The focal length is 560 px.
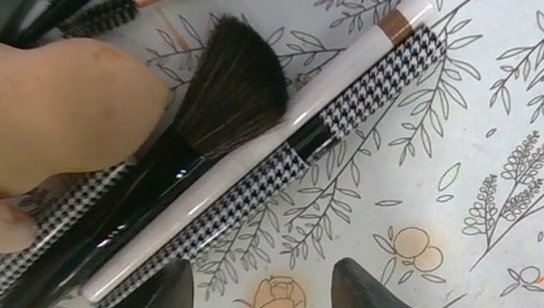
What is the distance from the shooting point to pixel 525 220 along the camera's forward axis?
0.524 feet

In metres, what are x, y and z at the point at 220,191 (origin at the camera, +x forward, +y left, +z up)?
(0.157, 0.014, -0.011)

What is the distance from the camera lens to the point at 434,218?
16.1cm

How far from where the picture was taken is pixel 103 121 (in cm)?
13.2

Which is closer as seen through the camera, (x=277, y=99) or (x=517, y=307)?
(x=277, y=99)

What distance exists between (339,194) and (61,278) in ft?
0.287

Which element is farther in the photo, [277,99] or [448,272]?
[448,272]

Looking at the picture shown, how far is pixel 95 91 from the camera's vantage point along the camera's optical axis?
5.18 inches

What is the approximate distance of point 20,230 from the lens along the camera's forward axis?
0.138 m

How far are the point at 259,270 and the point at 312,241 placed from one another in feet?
0.062

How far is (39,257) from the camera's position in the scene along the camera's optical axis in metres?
0.166

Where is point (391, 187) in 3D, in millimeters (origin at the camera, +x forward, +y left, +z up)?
(160, -34, -10)

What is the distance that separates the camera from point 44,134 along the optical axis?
129 mm

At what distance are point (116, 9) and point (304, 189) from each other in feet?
0.229

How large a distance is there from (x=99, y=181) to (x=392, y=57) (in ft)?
0.284

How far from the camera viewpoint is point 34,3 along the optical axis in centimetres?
15.2

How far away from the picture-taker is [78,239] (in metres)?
0.164

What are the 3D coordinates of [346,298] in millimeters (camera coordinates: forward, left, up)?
(124, -17, -32)

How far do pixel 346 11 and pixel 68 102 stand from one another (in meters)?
0.073
